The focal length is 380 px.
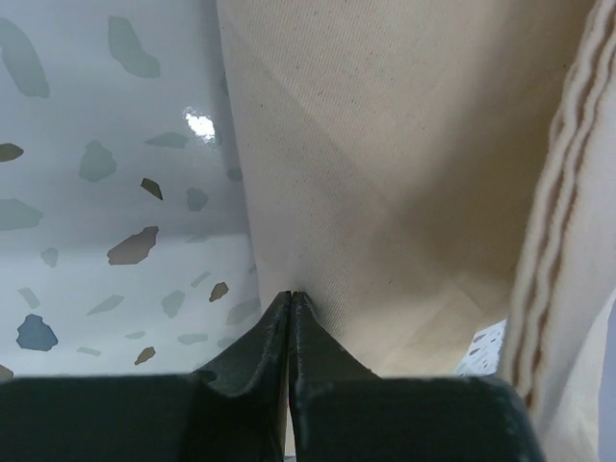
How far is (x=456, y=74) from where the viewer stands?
11.7 cm

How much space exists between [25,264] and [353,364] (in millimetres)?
121

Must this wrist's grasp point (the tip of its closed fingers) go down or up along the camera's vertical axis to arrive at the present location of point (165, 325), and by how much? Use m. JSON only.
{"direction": "down", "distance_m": 0.019}

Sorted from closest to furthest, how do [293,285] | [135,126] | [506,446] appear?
1. [506,446]
2. [135,126]
3. [293,285]

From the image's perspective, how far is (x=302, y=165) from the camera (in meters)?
0.114

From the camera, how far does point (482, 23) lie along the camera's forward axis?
112 millimetres

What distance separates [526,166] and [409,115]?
0.221 feet

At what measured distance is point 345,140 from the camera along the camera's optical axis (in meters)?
0.111

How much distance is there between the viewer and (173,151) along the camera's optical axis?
0.431ft

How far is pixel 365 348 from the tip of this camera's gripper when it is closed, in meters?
0.044

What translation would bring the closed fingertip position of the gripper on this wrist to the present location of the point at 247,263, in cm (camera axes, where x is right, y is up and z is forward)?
(-2.4, 1.0, 3.2)

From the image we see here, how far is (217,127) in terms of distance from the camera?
13.4 cm

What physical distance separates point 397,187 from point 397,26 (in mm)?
49

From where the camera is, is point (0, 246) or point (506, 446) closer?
point (506, 446)

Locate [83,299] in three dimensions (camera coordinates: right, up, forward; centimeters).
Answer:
(-9.2, -2.6, 14.9)

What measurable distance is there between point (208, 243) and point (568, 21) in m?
0.154

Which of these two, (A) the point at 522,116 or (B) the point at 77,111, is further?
(A) the point at 522,116

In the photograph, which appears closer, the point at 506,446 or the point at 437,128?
the point at 506,446

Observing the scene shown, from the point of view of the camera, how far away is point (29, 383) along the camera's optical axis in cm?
3.3

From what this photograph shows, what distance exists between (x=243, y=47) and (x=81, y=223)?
8.4 centimetres

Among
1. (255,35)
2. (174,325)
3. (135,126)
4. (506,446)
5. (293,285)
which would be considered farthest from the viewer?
(174,325)

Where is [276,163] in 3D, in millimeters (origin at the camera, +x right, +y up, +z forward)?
(-12, 22, 116)

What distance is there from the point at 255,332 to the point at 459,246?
0.101 m

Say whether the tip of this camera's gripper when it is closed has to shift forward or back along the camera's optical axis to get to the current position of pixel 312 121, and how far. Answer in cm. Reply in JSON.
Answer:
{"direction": "back", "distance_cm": 4.2}

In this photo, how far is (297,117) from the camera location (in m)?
0.106

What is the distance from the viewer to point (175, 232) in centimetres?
15.1

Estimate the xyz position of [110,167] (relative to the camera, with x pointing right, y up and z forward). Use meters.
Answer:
(-0.068, 0.022, 0.124)
